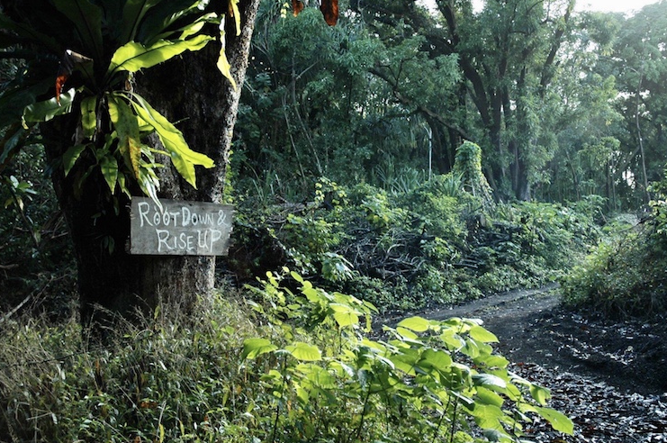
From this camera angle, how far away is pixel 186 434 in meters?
2.26

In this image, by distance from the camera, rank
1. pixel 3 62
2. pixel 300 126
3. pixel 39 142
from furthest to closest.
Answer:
pixel 300 126
pixel 3 62
pixel 39 142

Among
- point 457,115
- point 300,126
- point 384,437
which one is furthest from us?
point 457,115

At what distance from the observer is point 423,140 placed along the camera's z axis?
1848 centimetres

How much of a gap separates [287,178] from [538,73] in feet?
30.9

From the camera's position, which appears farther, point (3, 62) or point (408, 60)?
point (408, 60)

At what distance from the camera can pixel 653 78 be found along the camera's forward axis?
76.9 feet

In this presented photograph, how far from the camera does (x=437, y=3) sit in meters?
16.8

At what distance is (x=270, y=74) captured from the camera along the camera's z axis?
538 inches

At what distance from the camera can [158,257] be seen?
3.13m

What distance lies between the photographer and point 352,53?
12967 millimetres

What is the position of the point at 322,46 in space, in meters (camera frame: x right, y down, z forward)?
(-0.24, -3.88, 12.79)

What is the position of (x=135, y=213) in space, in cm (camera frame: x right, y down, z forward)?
(-102, -4, 299)

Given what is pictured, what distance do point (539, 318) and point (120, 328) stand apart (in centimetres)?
535

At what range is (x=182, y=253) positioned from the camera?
3166 mm

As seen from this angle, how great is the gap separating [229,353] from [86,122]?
1.29 metres

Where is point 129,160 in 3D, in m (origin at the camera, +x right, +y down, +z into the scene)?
(-0.95, -0.28, 2.71)

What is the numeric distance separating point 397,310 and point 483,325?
1.60m

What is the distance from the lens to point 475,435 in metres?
3.19

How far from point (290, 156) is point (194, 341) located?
11.0 meters

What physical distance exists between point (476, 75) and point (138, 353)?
16.4m

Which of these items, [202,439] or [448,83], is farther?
[448,83]

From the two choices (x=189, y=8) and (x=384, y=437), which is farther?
(x=189, y=8)
